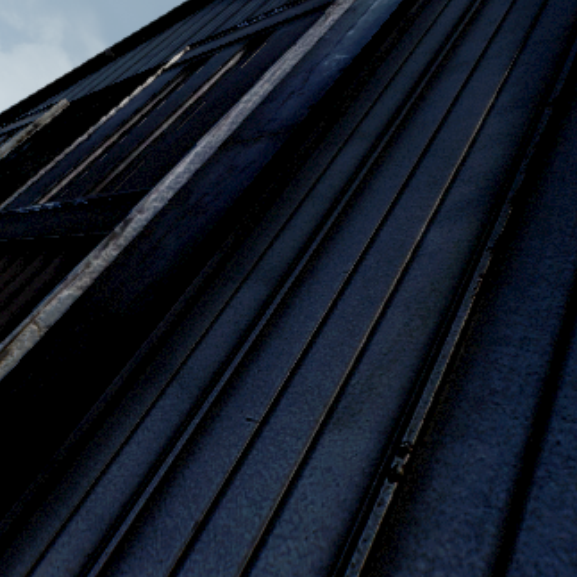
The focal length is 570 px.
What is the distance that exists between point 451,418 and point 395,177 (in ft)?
6.94

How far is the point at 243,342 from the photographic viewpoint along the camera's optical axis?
3.60m

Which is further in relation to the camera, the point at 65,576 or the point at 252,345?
the point at 252,345

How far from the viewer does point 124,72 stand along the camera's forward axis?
15249 mm

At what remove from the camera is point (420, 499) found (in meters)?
2.30

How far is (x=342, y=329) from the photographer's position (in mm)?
3228

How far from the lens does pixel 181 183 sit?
613 cm

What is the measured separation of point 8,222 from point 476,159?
701cm

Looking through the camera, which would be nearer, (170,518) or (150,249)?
(170,518)

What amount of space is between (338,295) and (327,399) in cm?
75

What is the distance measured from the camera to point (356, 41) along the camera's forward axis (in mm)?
6823

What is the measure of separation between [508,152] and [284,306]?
1.74 m

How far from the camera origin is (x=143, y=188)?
6086 millimetres

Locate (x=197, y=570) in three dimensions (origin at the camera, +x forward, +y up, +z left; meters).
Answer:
(2.59, -1.20, 0.39)

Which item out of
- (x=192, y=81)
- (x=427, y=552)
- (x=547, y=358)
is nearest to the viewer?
(x=427, y=552)

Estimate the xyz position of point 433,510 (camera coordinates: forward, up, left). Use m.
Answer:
(2.25, -0.82, -0.55)

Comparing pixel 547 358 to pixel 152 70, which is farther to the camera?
pixel 152 70

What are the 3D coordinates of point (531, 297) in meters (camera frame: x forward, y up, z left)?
(2.72, -0.03, -1.14)

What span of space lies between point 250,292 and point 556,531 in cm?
242

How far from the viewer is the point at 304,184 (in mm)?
4753

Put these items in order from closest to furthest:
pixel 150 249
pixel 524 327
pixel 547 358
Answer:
1. pixel 547 358
2. pixel 524 327
3. pixel 150 249

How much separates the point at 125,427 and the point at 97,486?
0.38 m

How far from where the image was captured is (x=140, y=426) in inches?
139
